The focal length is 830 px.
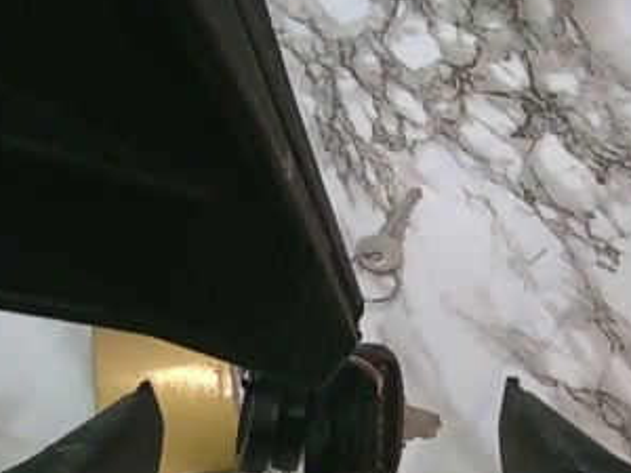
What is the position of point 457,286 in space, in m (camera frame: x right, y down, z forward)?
(0.058, 0.021, 0.334)

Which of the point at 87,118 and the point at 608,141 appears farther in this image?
the point at 608,141

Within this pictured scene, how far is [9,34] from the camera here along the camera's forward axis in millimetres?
92

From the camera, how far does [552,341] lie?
0.321 metres

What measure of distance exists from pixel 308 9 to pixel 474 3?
7.9 centimetres

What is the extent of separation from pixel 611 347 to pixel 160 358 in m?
0.175

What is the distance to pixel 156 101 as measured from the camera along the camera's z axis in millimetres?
97

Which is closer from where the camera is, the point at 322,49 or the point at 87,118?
the point at 87,118

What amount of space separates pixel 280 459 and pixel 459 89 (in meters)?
0.271

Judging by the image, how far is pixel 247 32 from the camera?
3.96 inches

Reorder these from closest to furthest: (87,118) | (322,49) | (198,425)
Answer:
(87,118)
(198,425)
(322,49)

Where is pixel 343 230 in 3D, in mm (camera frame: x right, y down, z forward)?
(12, -2, 347)

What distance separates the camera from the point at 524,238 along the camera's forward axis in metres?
0.342

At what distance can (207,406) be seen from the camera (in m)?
0.297

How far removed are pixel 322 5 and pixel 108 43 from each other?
12.70 inches

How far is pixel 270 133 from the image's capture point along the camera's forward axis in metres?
0.101

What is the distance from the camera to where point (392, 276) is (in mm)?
337

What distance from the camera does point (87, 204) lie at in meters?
0.104

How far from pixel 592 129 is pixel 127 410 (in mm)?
288

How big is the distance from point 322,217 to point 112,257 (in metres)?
0.029

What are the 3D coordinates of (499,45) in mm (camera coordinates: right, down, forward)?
(86, -89, 389)

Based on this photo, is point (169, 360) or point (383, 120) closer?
point (169, 360)

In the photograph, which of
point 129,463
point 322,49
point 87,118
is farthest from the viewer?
point 322,49
